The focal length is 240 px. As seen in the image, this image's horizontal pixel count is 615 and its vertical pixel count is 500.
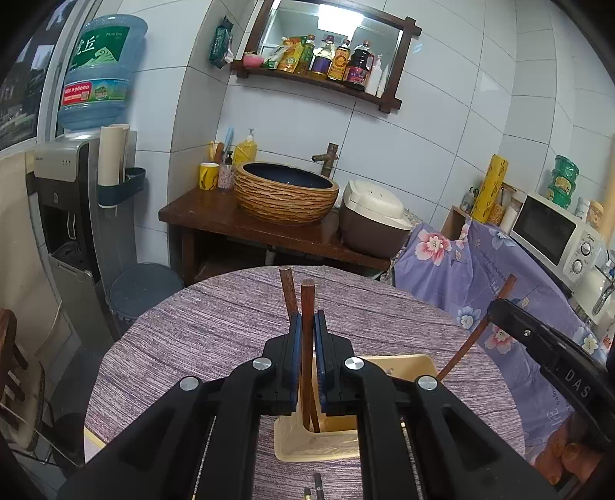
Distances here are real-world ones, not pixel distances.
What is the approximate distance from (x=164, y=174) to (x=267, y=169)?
421 millimetres

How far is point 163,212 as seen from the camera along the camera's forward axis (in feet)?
2.128

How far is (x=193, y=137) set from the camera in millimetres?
731

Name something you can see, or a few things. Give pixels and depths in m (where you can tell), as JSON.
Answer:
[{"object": "sink counter", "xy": [268, 227], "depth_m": 0.721}, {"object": "purple striped cloth", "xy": [200, 339], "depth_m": 0.323}, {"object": "water dispenser", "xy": [73, 215]}, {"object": "brown chopstick", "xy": [307, 307], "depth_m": 0.118}, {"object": "cream plastic utensil holder", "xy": [318, 442]}]

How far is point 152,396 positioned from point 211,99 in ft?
3.245

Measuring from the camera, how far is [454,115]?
0.864 m

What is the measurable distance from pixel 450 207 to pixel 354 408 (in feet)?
4.445

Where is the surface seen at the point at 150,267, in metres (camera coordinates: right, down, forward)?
(-0.614, 0.038, 0.770)

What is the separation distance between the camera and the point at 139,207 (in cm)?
69.8

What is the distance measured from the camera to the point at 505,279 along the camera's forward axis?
0.678 meters

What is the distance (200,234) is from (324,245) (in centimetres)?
43.7

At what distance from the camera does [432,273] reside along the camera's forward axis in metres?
0.717

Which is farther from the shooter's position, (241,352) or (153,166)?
(153,166)

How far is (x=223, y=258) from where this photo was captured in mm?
973

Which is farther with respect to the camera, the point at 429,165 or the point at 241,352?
the point at 429,165

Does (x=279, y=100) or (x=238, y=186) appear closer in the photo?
(x=238, y=186)

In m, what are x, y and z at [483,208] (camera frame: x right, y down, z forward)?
(0.850, -0.241, 0.891)

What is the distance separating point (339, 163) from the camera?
1027 millimetres
